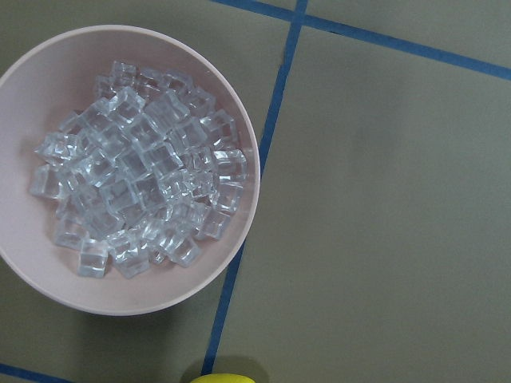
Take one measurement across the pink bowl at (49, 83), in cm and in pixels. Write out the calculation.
Actual span ≈ 20.0 cm
Edge pixels: (129, 26), (129, 314)
Apparent span = 314 - 26 = 288 px
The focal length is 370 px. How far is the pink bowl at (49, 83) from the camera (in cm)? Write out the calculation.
Distance = focal length · actual span / apparent span = 370 · 20.0 / 288 = 25.7 cm
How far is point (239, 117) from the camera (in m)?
0.267
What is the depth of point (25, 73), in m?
0.258
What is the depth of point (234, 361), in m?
0.365
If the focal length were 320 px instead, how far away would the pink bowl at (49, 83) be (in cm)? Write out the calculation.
Distance = focal length · actual span / apparent span = 320 · 20.0 / 288 = 22.2 cm
